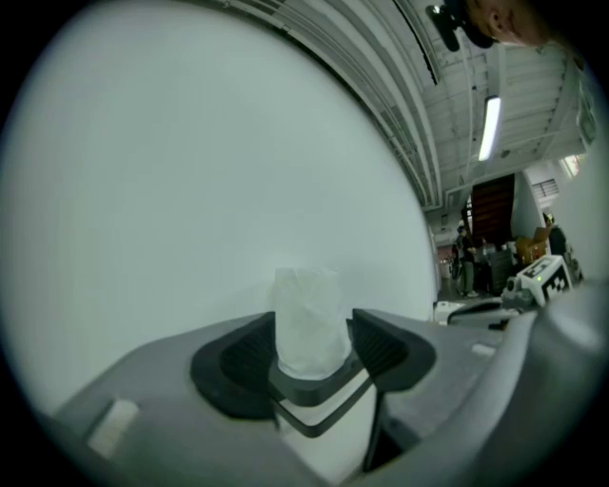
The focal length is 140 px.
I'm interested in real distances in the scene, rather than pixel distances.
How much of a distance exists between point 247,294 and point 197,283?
61 millimetres

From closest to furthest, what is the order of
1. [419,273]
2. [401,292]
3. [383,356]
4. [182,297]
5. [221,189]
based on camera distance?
1. [383,356]
2. [182,297]
3. [221,189]
4. [401,292]
5. [419,273]

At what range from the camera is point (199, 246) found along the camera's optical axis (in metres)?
0.138

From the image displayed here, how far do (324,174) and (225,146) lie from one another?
22.2 cm

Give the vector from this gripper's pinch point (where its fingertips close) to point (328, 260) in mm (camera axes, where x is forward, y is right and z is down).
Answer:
(171, 33, -18)

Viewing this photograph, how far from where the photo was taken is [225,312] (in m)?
0.144

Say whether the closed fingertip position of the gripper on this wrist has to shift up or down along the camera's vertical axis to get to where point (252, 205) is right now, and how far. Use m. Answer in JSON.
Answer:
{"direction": "up", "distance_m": 0.104}

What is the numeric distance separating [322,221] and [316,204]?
0.036 metres

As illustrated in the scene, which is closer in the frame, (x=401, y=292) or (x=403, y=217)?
(x=401, y=292)

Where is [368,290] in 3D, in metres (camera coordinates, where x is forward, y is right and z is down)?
(0.378, 0.171, 0.137)

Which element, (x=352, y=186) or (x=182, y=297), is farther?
(x=352, y=186)

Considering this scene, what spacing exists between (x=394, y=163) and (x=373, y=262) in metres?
1.363

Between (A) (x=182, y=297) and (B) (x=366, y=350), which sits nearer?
(B) (x=366, y=350)

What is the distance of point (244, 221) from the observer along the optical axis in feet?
0.586

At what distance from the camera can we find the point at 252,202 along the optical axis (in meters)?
0.191

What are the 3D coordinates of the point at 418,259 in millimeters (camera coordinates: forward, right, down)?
(1069, 958, 148)

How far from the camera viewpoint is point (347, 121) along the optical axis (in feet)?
1.842

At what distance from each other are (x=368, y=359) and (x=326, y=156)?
0.407 metres

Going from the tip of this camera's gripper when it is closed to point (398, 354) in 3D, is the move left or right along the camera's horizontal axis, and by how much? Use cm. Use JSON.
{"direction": "right", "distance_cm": 3.1}

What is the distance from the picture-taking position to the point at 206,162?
151 millimetres

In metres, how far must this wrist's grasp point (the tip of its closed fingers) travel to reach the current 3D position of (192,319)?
0.135

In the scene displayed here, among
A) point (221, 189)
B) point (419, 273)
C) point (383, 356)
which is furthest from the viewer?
point (419, 273)

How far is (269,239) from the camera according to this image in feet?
0.659

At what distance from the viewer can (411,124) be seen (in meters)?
1.017

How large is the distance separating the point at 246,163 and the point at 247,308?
20.6 cm

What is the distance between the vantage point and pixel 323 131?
1.194 feet

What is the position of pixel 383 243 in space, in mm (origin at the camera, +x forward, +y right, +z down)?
(499, 278, 6)
